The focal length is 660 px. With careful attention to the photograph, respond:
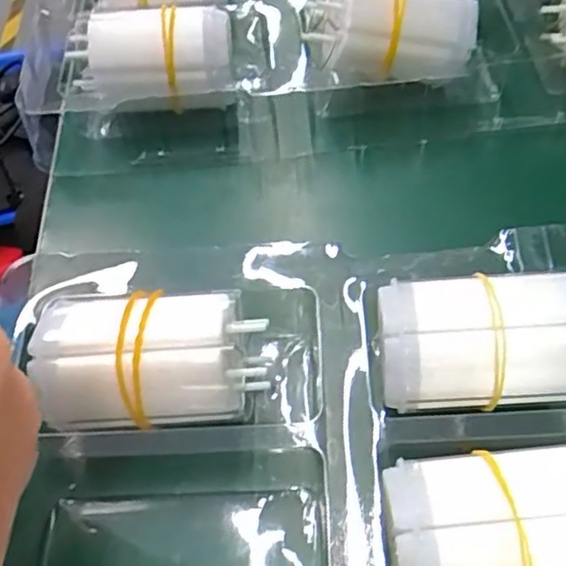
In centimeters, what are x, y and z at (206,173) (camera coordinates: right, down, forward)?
(-3.1, -4.5, 27.7)

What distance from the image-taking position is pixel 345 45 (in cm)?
26.6

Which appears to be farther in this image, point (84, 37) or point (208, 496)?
point (84, 37)

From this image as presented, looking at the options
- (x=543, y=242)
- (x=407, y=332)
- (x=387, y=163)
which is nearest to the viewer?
(x=407, y=332)

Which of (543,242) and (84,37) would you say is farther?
(84,37)

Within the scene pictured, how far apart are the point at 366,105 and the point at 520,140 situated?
0.07 m

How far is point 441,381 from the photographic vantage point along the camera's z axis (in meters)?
0.18

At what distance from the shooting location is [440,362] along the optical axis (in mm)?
179

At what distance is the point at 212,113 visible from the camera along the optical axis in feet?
0.94

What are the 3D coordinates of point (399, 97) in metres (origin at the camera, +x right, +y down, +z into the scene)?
(0.050, -0.079, 0.285)

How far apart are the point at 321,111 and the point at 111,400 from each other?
160 millimetres

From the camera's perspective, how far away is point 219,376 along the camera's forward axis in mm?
188

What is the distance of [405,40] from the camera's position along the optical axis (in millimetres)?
264

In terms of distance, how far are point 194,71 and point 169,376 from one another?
139 millimetres

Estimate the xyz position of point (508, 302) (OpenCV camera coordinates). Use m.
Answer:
(0.063, 0.006, 0.181)

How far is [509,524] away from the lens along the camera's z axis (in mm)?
145

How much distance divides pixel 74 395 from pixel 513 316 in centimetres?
12.4

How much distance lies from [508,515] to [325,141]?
17.8 centimetres

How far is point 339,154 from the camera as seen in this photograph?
0.897ft

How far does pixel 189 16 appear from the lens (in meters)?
0.27

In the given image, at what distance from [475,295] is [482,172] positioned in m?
0.11

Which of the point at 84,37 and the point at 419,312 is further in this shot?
the point at 84,37

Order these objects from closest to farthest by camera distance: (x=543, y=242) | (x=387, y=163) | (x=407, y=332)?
(x=407, y=332)
(x=543, y=242)
(x=387, y=163)
